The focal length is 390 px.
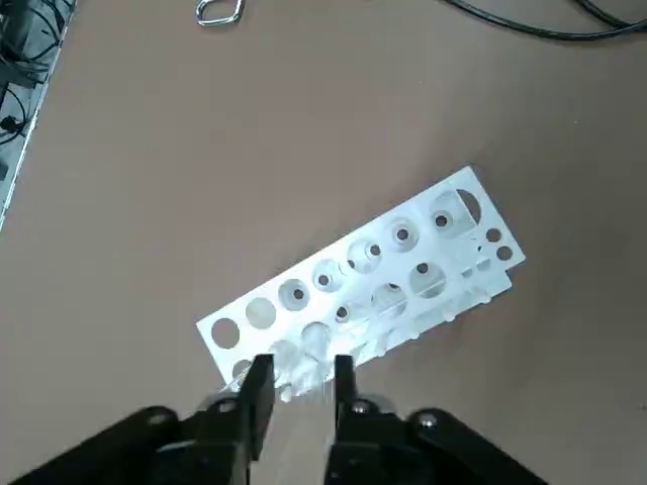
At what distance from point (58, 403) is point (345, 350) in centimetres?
37.6

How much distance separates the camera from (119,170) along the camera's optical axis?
41.5 centimetres

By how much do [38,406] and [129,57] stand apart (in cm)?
40.4

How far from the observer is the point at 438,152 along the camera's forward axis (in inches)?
13.58

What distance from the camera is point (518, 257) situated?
0.241 m

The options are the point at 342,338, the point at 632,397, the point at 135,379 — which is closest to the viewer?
the point at 342,338

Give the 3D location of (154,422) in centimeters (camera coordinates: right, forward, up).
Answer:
(-4.5, 10.2, -4.6)

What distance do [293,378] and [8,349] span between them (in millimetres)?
393

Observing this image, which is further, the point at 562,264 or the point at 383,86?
the point at 383,86

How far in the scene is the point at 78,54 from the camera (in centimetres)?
42.3

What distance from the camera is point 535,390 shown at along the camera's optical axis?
33.2 centimetres

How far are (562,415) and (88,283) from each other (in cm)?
48.1

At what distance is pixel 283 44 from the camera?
1.227ft

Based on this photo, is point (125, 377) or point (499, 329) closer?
point (499, 329)

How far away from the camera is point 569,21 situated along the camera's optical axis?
322 millimetres

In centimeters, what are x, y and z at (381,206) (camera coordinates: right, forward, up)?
(5.1, 35.6, 3.8)

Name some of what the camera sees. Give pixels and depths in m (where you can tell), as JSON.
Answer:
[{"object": "white perforated rack", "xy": [364, 279], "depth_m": 0.259}, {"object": "clear test tube", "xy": [294, 382]}]

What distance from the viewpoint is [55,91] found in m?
0.431
